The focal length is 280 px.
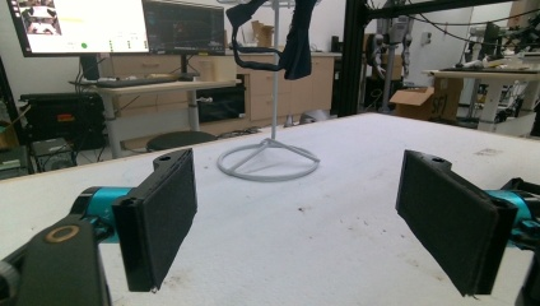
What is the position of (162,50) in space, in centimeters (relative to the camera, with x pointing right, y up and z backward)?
(-69.6, 66.1, -177.6)

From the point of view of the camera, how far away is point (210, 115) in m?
2.881

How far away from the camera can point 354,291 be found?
0.559 ft

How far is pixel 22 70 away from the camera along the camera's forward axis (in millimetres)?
2352

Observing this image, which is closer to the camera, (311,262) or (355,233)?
(311,262)

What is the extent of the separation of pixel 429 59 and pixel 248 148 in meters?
5.320

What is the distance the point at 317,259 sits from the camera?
0.651 ft

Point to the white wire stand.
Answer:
(268, 163)

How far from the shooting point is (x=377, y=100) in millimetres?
3656

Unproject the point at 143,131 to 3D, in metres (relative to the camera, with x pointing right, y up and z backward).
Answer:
(-0.851, 0.141, -1.848)

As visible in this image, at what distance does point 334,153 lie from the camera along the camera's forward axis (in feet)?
1.374

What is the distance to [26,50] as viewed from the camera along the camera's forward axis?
1241mm

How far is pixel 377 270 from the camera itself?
7.35 inches

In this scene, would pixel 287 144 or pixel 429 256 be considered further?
pixel 287 144

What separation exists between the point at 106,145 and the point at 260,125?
160.0 cm

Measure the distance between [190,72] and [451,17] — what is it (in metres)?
3.883

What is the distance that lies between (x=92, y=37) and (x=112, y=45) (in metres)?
0.105

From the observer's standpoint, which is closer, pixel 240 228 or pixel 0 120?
pixel 240 228
